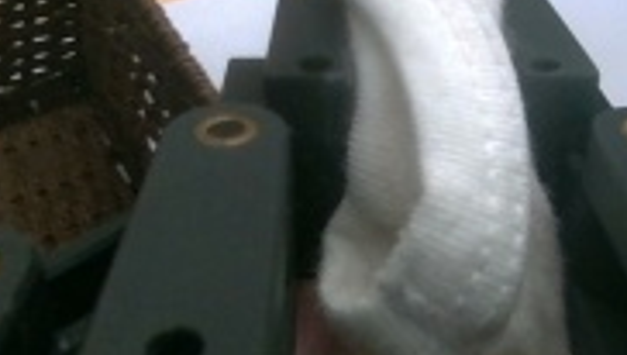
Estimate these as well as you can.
Where along the depth axis is the surface at (494, 215), counting from the camera in inches? Round it. Spell it out.
three inches
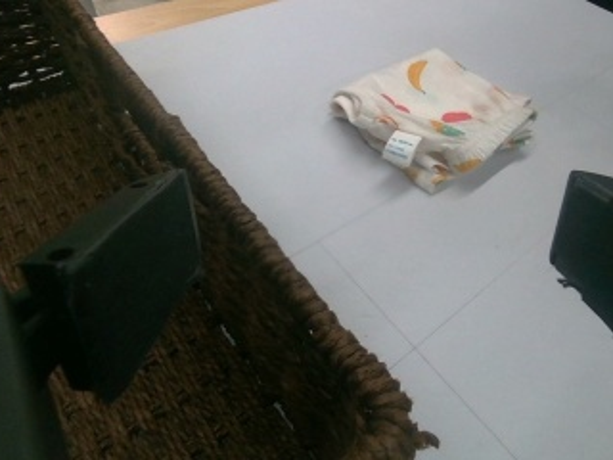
Where along the depth axis is the surface at (158, 432), counting from the camera in inches? Round it. Spell it out.
eight inches
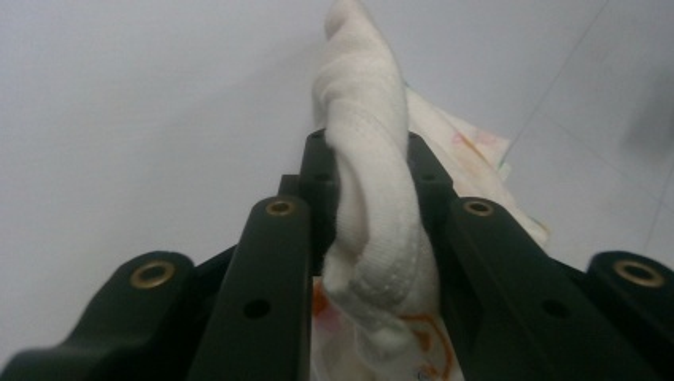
Where along the depth axis is the surface at (418, 40), counting from the camera in inches? Round it. Spell it out.
nine inches
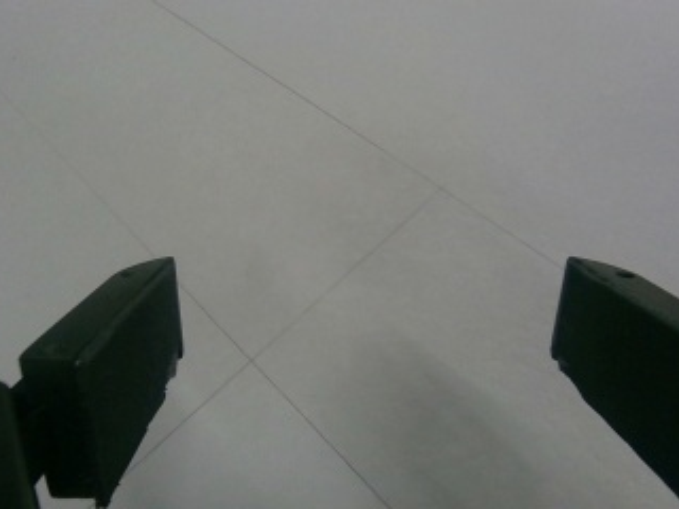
Where along the depth axis is the surface at (249, 474), counting from the camera in inches? Round it. Spell it out.
five inches
